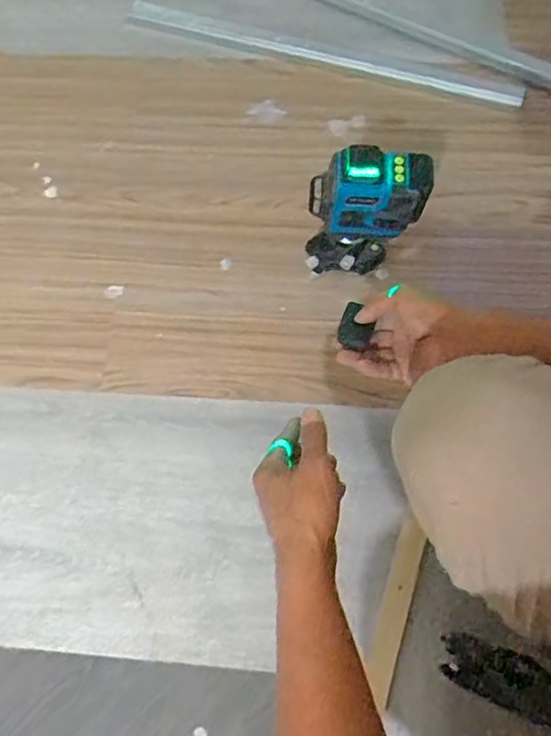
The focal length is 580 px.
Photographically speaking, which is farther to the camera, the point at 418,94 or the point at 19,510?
the point at 418,94

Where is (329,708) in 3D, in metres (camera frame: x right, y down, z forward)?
(0.031, 0.198, 0.362)

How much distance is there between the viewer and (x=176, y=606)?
687 mm

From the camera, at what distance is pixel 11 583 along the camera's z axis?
694 millimetres

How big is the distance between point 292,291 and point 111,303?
0.25 meters

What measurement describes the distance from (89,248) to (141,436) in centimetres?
29.5

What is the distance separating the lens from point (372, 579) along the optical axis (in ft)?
2.22

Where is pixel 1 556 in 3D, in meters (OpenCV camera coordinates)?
(-0.328, 0.223, 0.703)

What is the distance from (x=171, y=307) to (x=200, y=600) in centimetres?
37.0

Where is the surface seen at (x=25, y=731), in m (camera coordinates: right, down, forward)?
(-0.269, 0.387, 0.647)

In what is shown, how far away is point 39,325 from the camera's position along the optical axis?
792 mm

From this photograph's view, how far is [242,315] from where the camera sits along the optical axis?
0.80 m

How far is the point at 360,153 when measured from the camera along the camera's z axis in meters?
0.62

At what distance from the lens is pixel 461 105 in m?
0.91

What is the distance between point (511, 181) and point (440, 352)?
0.47 meters

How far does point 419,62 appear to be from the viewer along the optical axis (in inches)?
36.36

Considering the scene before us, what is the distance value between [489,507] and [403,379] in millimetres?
225

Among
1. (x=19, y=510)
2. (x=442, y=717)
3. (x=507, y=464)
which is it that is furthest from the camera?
(x=19, y=510)

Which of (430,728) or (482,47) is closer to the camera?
(430,728)

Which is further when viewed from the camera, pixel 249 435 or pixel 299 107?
pixel 299 107

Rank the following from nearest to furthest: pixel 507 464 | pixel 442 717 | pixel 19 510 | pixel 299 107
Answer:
pixel 507 464 < pixel 442 717 < pixel 19 510 < pixel 299 107

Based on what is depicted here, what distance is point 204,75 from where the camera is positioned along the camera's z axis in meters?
0.93

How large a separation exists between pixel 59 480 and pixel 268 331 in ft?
1.07
